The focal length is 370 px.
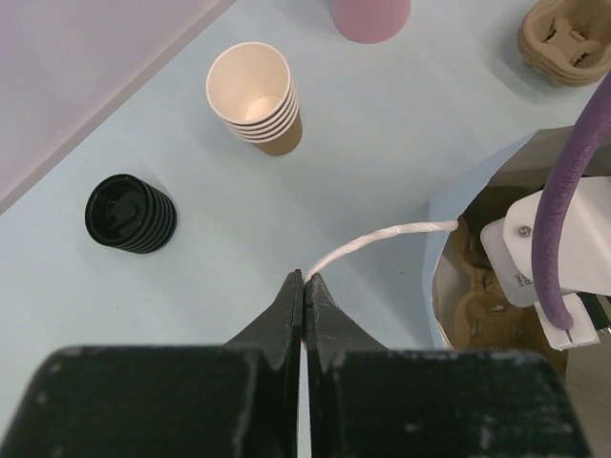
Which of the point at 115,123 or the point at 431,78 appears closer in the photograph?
the point at 431,78

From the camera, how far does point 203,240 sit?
0.50 meters

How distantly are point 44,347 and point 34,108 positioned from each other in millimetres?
331

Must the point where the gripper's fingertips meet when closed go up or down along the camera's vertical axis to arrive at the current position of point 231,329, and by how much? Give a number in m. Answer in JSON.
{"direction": "down", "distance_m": 0.107}

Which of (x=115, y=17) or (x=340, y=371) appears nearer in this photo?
(x=340, y=371)

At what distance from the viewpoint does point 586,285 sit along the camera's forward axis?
0.493ft

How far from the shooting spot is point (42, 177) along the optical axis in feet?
1.84

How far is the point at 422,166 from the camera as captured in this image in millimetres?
466

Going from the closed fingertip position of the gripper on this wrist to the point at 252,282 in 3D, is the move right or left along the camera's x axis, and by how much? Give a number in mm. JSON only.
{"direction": "left", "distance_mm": 70}

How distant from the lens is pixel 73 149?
22.02 inches

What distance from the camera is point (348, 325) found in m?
0.09

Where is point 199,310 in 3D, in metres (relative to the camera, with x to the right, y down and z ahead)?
(-0.143, 0.103, 0.486)

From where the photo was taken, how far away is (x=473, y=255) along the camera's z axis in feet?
1.32

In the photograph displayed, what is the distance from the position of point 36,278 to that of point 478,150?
2.072 feet

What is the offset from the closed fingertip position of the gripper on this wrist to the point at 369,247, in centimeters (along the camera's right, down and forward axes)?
(7.7, 0.2, 31.3)

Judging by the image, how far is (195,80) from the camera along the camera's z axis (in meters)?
0.54

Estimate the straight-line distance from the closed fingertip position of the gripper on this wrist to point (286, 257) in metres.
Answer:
0.33

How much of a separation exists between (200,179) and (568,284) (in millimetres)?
453

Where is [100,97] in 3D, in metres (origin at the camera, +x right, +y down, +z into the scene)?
(-0.315, -0.203, 0.559)

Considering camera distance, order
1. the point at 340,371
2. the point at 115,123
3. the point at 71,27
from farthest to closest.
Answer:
the point at 115,123, the point at 71,27, the point at 340,371

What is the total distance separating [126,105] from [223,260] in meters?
0.28

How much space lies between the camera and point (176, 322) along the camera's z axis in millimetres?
489

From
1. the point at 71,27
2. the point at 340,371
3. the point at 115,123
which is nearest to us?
the point at 340,371

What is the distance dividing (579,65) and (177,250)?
54.0cm

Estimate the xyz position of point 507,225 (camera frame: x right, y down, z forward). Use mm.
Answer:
(92, -3, 171)

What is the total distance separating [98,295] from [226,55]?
36.5 centimetres
